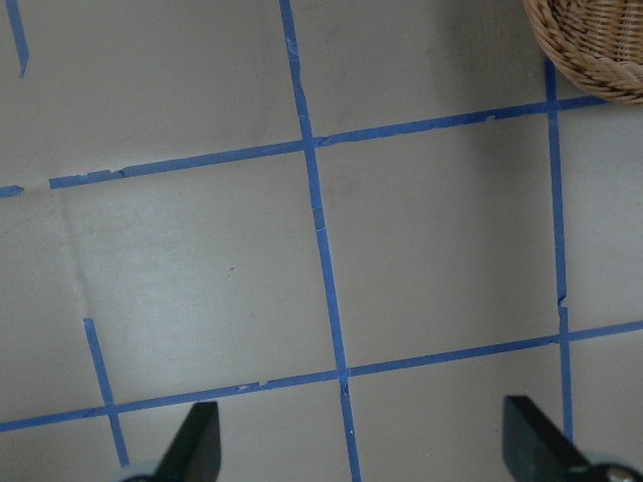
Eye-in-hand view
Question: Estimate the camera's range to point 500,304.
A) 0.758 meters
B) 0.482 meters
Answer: B

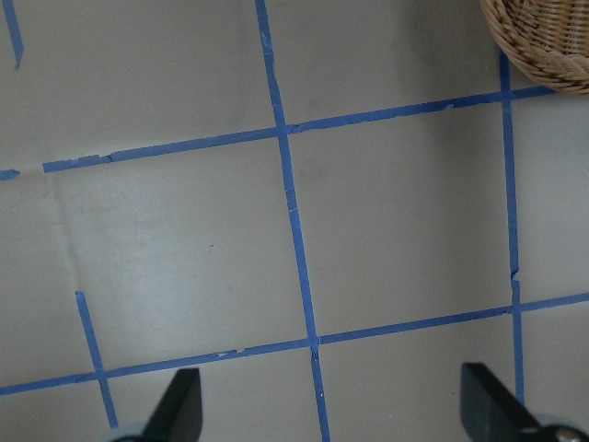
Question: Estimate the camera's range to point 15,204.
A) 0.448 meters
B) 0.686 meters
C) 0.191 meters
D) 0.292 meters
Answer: A

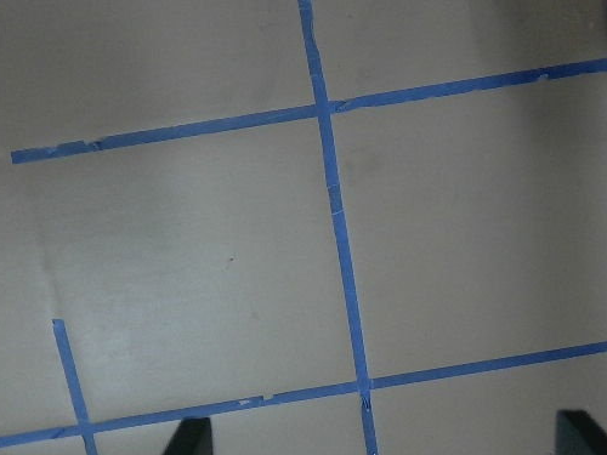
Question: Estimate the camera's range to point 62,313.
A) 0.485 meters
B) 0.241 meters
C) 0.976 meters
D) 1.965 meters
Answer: A

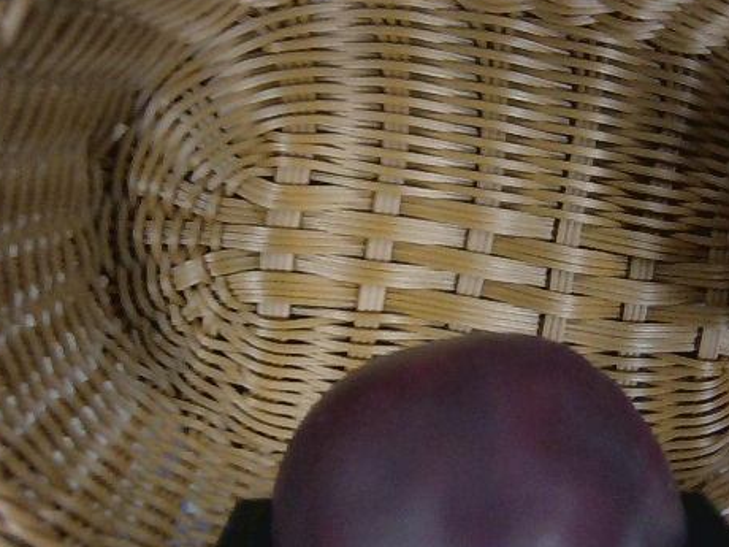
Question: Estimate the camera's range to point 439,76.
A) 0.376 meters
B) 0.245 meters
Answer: B

